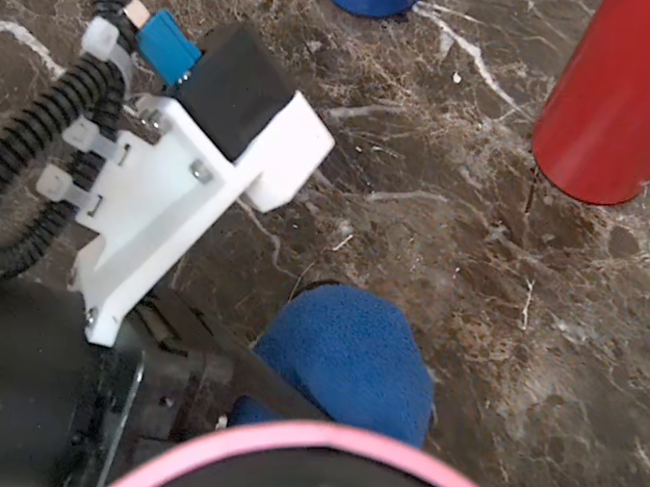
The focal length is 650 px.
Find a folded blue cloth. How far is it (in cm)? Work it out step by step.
Position in the image: (349, 353)
Edges: (290, 302), (431, 417)
Apparent size = sqrt((431 - 290)^2 + (417 - 302)^2) = 182 px
Real size: about 6.4 cm
Distance from the camera = focal length * real size / apparent size = 650 * 6.4 / 182 = 22.9 cm
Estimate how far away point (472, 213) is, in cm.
33.3
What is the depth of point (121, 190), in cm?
18.7
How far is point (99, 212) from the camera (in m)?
0.19
